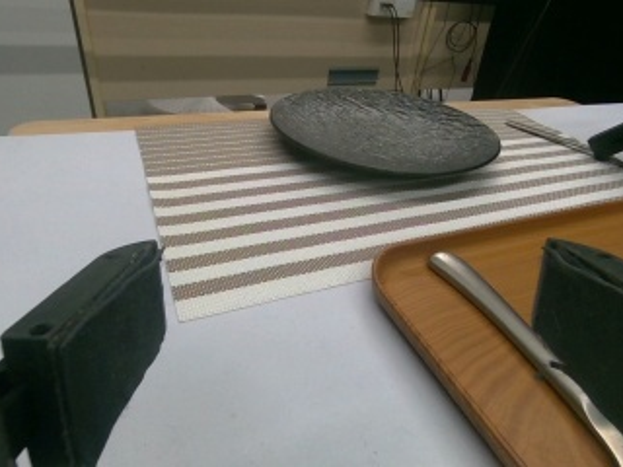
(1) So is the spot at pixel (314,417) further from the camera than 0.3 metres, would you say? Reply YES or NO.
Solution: NO
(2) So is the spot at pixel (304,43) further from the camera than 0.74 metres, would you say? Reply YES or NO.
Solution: YES
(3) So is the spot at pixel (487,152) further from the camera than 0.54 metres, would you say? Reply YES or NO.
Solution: NO
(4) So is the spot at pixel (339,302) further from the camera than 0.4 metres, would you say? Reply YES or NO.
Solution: NO
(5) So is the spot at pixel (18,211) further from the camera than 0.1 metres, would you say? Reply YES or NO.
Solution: YES
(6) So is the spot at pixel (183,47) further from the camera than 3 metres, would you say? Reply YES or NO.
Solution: NO
